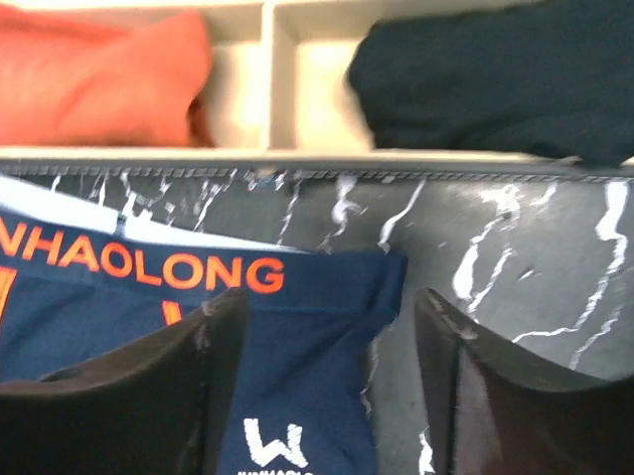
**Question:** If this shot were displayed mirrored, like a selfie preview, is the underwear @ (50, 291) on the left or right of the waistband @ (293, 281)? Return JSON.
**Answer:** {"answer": "right"}

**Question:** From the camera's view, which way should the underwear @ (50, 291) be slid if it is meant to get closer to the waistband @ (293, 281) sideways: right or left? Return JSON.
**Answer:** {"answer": "right"}

